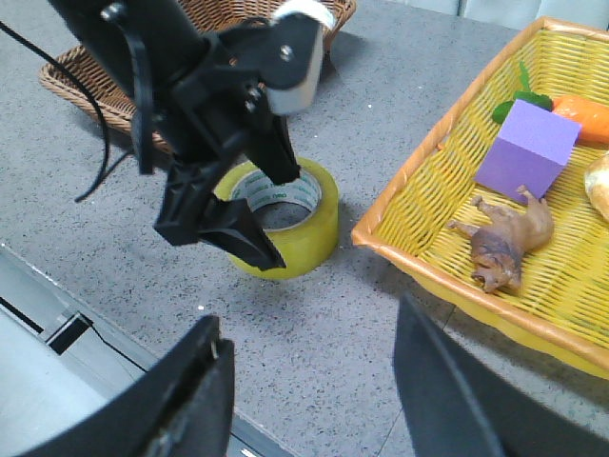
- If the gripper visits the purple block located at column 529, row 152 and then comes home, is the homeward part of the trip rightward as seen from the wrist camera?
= no
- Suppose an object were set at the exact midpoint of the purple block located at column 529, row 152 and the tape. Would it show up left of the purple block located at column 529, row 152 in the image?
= yes
